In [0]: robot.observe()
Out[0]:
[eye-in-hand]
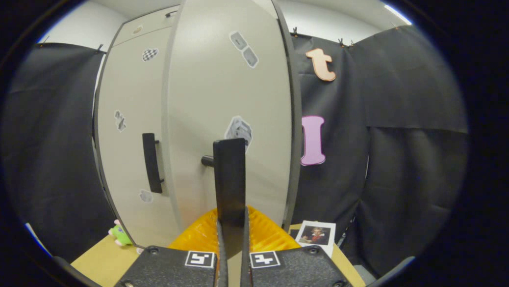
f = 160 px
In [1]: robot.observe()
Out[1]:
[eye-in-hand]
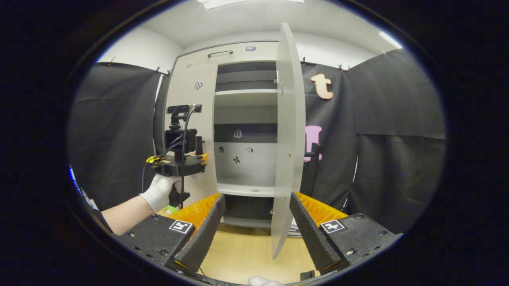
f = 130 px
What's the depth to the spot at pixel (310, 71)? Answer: The camera sees the spot at pixel (310, 71) at a depth of 0.943 metres.
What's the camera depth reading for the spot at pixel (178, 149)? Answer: The distance from the camera to the spot at pixel (178, 149) is 0.265 metres.
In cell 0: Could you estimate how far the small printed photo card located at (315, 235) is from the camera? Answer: Relative to the camera, the small printed photo card located at (315, 235) sits at a depth of 0.547 metres.
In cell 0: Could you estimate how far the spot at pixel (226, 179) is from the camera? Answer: From the lens, the spot at pixel (226, 179) is about 0.109 metres away.
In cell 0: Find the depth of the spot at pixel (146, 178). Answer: The spot at pixel (146, 178) sits 0.304 metres from the camera.
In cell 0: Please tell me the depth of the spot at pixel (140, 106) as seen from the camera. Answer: The spot at pixel (140, 106) is at a depth of 0.282 metres.
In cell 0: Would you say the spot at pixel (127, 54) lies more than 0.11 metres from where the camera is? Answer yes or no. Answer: Yes.
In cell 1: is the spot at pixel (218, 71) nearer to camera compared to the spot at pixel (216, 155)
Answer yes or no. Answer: Yes.
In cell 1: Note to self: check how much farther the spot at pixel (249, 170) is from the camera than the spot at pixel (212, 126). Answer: The additional distance from the camera to the spot at pixel (249, 170), beyond the spot at pixel (212, 126), is 0.390 metres.
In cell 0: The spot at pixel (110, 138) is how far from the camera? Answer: The z-distance from the camera to the spot at pixel (110, 138) is 0.278 metres.
